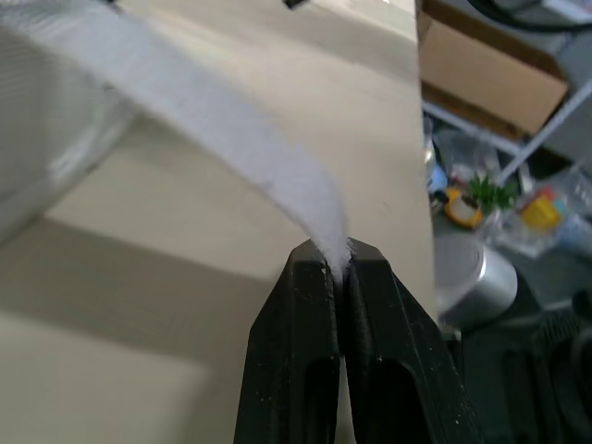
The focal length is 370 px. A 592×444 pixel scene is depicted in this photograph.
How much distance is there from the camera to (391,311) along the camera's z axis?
67 mm

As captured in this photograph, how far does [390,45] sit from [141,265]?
0.802ft

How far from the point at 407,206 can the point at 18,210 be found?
0.130m

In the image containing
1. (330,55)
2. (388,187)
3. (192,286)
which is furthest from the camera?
(330,55)

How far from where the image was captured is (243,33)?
20.3cm

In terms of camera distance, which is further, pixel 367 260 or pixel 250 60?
pixel 250 60

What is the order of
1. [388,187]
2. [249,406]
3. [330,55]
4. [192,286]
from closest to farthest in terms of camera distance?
1. [249,406]
2. [192,286]
3. [388,187]
4. [330,55]

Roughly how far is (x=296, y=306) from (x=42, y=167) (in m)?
0.082

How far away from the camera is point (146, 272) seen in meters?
0.098

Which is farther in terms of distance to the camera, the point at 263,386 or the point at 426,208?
the point at 426,208

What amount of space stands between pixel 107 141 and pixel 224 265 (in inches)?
2.17

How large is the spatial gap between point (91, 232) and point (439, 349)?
0.302 feet

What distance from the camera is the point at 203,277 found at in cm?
10.1

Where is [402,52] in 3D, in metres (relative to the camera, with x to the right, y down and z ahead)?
(0.078, -0.126, 0.266)

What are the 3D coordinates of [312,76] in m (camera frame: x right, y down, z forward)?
(0.009, -0.080, 0.198)

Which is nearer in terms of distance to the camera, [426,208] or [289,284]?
[289,284]

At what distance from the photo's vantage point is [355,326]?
6.9 cm

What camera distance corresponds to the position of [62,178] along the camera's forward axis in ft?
0.337

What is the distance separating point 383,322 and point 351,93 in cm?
16.2

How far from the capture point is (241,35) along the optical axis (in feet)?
0.660

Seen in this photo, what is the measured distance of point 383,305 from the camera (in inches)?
2.66

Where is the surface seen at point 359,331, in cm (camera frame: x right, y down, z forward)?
(1.1, 2.0, 6.7)

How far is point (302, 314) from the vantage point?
0.213ft
